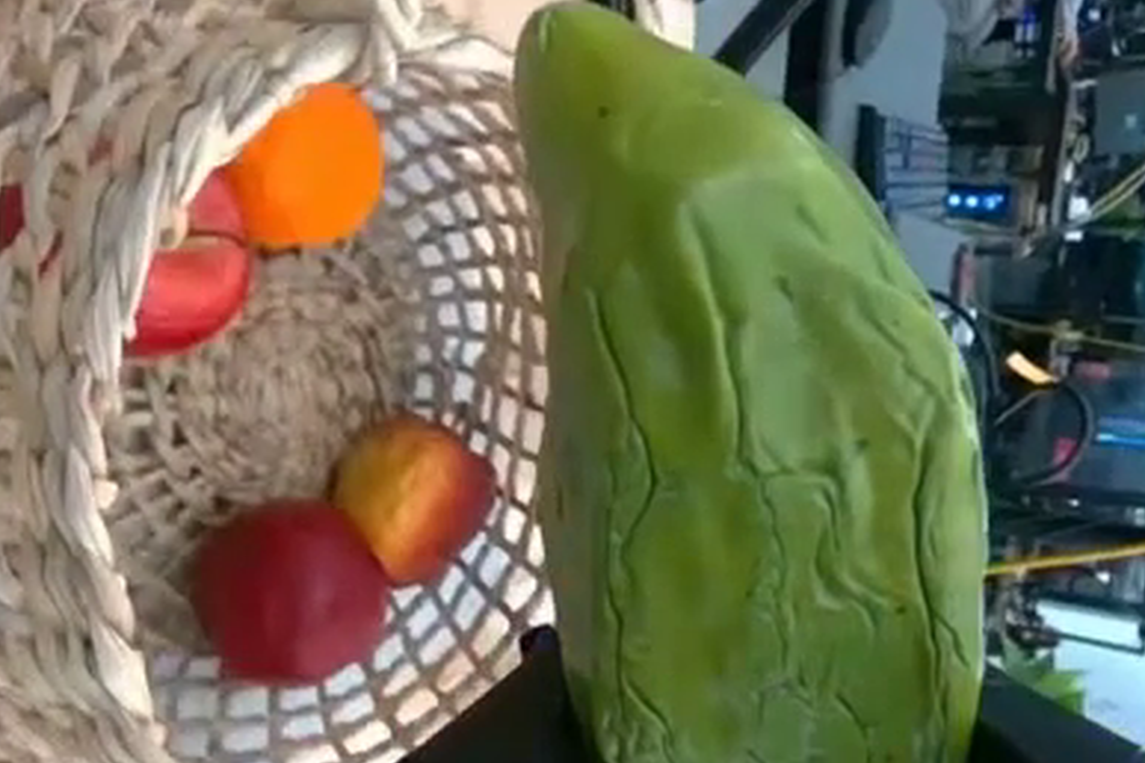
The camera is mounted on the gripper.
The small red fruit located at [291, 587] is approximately 7.5 cm in width.
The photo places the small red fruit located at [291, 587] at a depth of 39.7 cm.
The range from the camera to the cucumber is 7.4 cm.
